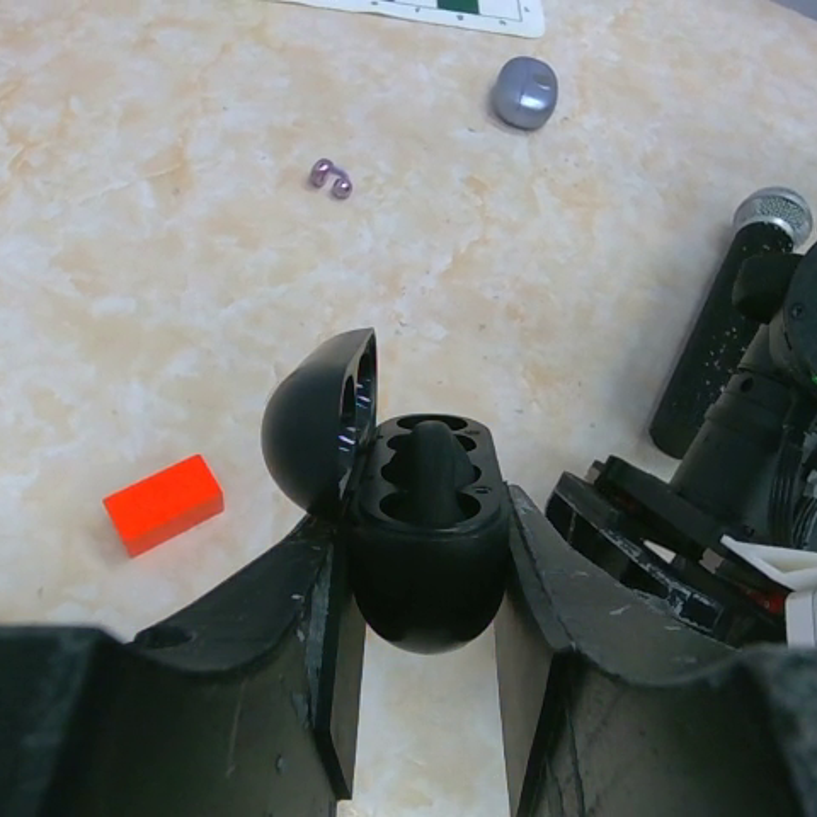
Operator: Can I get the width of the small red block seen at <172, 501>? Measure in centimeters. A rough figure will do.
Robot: 3 cm
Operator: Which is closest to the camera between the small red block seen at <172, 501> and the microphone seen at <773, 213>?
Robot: The small red block
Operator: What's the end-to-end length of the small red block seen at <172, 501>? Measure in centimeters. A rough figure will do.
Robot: 5 cm
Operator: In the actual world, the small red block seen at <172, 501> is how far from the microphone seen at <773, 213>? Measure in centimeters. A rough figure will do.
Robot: 43 cm
